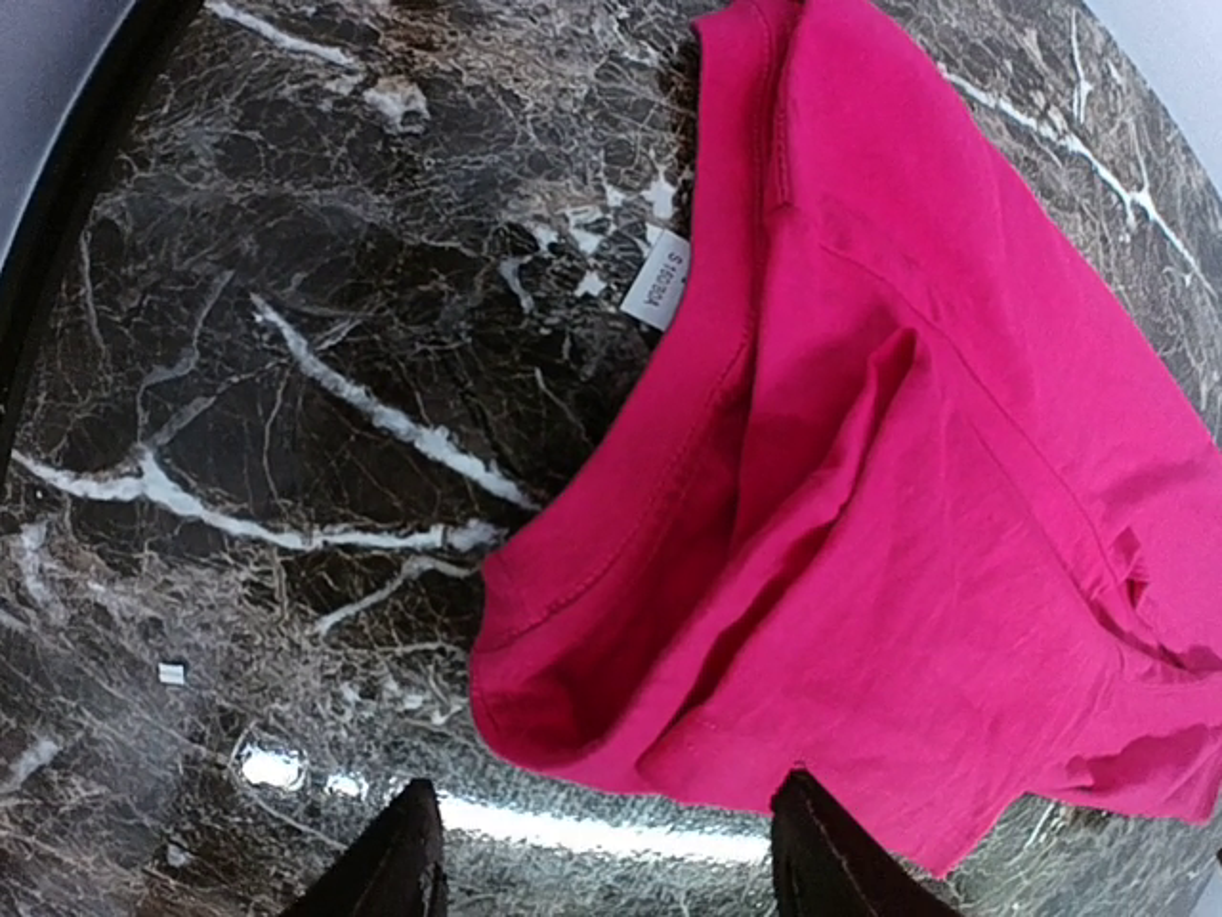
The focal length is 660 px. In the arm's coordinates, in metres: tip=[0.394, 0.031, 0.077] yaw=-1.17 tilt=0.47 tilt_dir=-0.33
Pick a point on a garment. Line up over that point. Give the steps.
Garment: pixel (884, 539)
Where the gripper would land: (534, 685)
Gap right in the image ≈ 0.087 m
Gap up in the image ≈ 0.028 m
Image right, in the arm's axes = (cos(yaw), sin(yaw)) = (cos(-1.17), sin(-1.17)) = (0.390, -0.921)
Image up, in the arm's axes = (-sin(yaw), cos(yaw)) = (0.921, 0.390)
Move = gap right × image right + gap up × image up = 0.087 × (0.390, -0.921) + 0.028 × (0.921, 0.390) = (0.060, -0.069) m
New position = tip + move = (0.394, 0.031) + (0.060, -0.069) = (0.454, -0.038) m
Distance to move = √(0.060² + (-0.069)²) = 0.091 m
Lined up to begin with (within 0.02 m)? 0.091 ≥ 0.02, so no
